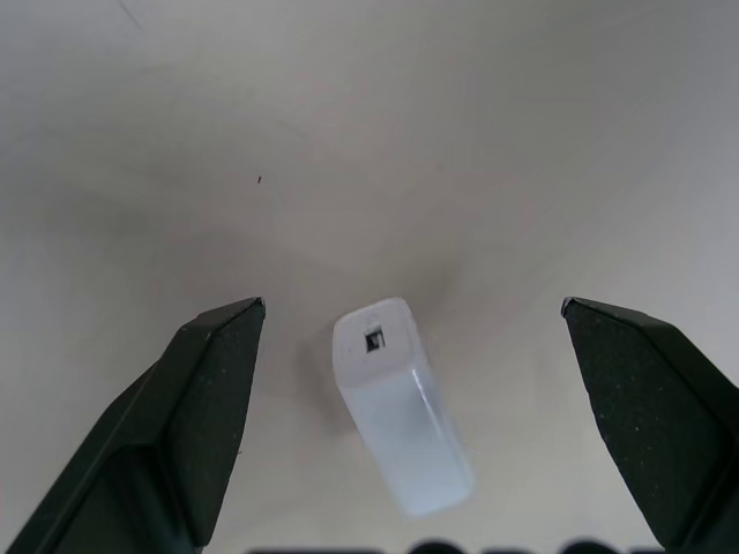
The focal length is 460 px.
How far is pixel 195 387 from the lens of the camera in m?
0.07

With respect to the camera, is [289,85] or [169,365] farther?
[289,85]

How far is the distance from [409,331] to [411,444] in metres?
0.03

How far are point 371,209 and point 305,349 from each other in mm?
42

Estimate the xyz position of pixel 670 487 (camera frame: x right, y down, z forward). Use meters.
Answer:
(0.046, 0.032, 0.068)

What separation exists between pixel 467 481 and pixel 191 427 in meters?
0.08

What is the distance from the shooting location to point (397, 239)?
12.1 centimetres

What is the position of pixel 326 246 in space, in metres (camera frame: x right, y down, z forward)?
(-0.011, -0.008, 0.120)

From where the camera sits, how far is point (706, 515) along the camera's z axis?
6.3cm

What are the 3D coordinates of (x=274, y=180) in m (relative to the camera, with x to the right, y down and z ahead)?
(-0.024, -0.024, 0.113)

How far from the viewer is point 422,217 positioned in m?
0.12

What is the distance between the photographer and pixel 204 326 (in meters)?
0.08

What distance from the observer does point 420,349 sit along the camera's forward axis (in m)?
0.11

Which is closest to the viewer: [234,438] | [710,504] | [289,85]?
[710,504]

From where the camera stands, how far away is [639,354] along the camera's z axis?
0.250 feet

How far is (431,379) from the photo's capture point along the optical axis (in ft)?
0.34

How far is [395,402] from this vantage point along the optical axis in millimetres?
102

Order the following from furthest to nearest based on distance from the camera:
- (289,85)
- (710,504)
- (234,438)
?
(289,85)
(234,438)
(710,504)

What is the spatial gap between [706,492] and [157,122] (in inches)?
4.89

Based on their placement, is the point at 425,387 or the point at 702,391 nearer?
the point at 702,391

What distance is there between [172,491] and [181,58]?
90 mm

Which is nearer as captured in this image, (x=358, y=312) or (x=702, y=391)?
(x=702, y=391)

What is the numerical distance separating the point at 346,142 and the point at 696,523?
0.10m
